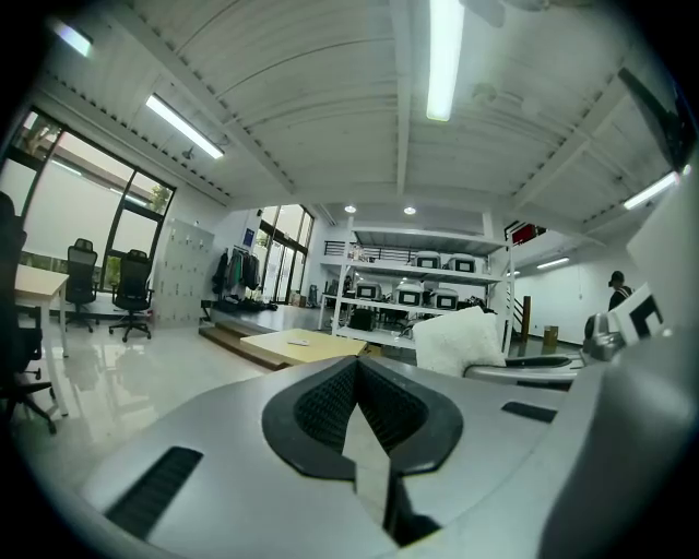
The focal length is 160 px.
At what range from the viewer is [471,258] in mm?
1624

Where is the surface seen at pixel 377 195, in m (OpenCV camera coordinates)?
(0.365, -1.249, 2.368)

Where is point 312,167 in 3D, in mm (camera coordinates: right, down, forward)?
(-613, -1655, 2182)

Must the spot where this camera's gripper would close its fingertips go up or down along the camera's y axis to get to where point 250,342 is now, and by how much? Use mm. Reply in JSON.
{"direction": "down", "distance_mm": 284}

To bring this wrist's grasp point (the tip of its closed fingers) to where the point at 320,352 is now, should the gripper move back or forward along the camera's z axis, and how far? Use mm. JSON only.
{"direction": "forward", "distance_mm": 706}

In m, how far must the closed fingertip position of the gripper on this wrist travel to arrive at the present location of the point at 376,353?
1.758

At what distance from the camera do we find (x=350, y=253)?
1853 millimetres

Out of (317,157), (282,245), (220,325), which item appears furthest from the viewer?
(282,245)

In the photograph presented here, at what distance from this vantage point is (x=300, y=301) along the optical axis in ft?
20.628

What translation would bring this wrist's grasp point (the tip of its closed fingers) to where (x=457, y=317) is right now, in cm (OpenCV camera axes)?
(9.6, -1.3, 3.7)

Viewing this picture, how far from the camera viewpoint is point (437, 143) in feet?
4.792

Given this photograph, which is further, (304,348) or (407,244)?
(407,244)

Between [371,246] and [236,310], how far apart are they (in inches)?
130.71

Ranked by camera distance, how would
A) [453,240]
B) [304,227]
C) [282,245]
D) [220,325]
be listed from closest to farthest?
[453,240]
[220,325]
[282,245]
[304,227]

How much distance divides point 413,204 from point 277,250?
476.8cm

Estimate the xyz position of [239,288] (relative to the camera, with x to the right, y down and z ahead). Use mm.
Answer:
(-2879, 299, 3683)

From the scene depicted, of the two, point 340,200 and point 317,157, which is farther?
point 340,200

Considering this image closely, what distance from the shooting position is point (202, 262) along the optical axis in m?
2.439

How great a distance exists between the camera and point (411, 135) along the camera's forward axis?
4.758 ft

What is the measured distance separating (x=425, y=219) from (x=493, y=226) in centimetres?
432.4

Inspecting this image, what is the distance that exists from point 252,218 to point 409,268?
170.58 inches

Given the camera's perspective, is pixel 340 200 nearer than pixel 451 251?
No

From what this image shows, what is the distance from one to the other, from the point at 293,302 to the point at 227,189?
14.829ft

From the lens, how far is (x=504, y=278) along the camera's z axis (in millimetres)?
1416

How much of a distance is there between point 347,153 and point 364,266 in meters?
1.527

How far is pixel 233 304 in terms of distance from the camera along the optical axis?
10.722 feet

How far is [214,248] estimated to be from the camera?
3007 mm
